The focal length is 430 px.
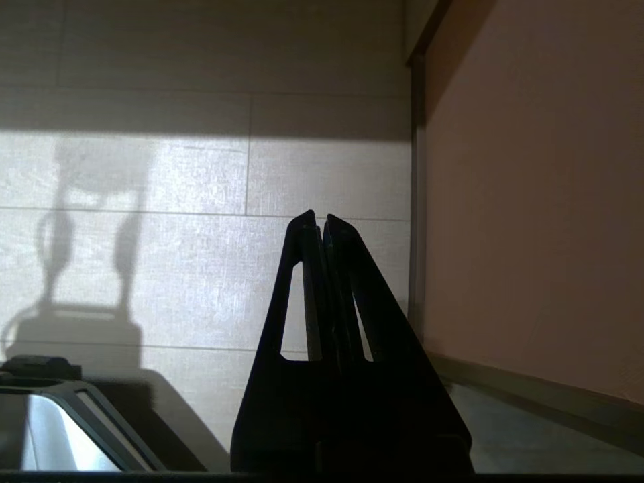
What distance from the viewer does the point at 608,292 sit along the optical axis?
0.285 m

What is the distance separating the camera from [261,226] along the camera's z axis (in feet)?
2.120

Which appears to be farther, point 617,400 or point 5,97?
point 5,97

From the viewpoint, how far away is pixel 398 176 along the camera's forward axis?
2.213ft

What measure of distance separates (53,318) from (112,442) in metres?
0.307

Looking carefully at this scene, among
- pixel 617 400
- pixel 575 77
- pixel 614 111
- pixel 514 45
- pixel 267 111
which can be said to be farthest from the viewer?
pixel 267 111

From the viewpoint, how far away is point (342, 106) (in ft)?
2.237

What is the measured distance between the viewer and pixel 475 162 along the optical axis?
0.479 meters

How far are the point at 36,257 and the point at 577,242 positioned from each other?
0.670m

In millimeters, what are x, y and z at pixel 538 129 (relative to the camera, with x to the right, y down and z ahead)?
(176, -92, 369)

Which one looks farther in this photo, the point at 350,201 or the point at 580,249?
the point at 350,201

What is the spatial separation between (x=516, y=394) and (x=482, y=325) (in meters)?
0.106

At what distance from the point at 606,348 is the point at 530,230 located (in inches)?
4.69

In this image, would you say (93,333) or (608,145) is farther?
(93,333)

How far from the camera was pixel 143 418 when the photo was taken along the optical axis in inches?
23.42

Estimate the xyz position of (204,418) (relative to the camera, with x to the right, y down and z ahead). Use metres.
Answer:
(-0.167, 0.252, 0.602)

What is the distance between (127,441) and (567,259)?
0.417 meters

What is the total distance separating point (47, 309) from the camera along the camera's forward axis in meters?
0.602

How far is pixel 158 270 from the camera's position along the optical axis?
624mm

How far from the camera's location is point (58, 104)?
2.104 ft

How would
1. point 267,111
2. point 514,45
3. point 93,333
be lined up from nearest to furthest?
point 514,45, point 93,333, point 267,111

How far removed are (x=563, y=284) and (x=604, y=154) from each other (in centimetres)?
9.4

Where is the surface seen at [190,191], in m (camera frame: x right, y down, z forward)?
(-0.200, -0.076, 0.643)
